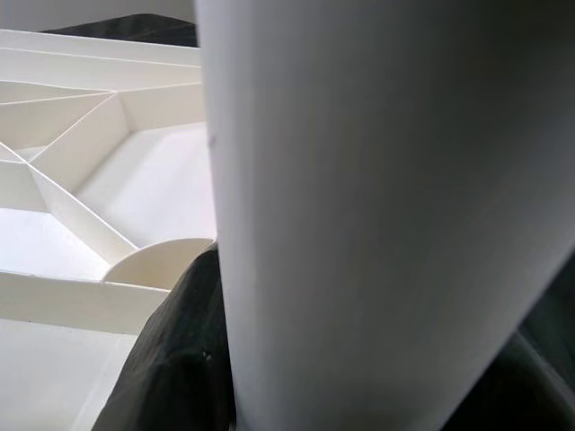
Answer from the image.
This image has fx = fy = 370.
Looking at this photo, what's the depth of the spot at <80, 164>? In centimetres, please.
22.0 cm.

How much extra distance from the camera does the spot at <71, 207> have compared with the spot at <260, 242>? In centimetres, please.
12.9 cm.

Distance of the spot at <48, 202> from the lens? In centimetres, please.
19.3 cm.

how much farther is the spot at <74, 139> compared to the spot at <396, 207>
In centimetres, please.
17.5 cm.

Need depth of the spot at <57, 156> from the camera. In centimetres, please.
20.8 cm.

